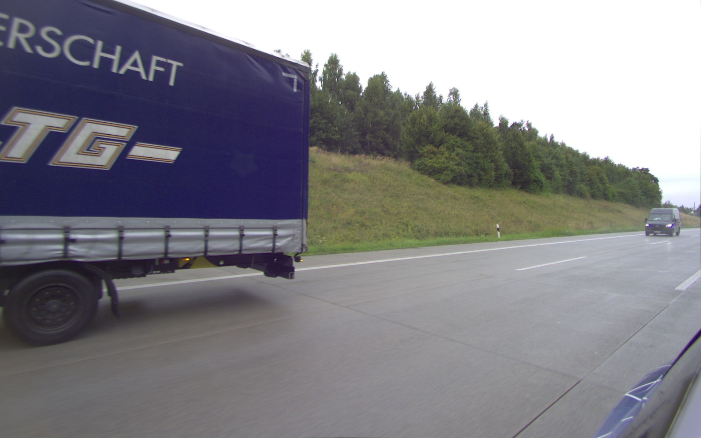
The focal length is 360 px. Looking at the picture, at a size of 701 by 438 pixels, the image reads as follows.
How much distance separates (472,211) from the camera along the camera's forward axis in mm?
32263

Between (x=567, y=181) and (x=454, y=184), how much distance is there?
136 feet

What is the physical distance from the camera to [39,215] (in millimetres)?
4027

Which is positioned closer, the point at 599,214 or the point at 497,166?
the point at 497,166

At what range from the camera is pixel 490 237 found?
77.1 feet

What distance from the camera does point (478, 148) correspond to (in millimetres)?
44800

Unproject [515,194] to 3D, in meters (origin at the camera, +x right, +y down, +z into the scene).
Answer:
(22.20, -2.52, 47.40)

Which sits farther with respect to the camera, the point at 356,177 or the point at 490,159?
the point at 490,159

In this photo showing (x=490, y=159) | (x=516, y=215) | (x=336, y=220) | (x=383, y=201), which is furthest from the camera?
(x=490, y=159)

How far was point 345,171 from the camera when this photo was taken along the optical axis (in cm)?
3166

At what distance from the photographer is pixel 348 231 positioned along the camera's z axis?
20085mm

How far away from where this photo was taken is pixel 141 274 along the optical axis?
20.1ft

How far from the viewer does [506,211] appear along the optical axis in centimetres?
3705

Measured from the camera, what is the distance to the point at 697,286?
783 centimetres

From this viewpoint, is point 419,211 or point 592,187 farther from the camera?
point 592,187

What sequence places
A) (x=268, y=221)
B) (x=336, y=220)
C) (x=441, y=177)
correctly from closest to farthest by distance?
(x=268, y=221)
(x=336, y=220)
(x=441, y=177)

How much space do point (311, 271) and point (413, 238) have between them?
550 inches

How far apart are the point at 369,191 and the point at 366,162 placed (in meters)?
8.66

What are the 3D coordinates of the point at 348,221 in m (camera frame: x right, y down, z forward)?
(0.16, 0.36, 21.90)

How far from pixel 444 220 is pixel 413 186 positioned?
7.11m

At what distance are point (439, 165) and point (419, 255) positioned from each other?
28.0 meters

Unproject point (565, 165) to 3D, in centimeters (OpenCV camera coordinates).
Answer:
(4237, -904, 6978)

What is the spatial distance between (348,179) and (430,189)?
988 centimetres
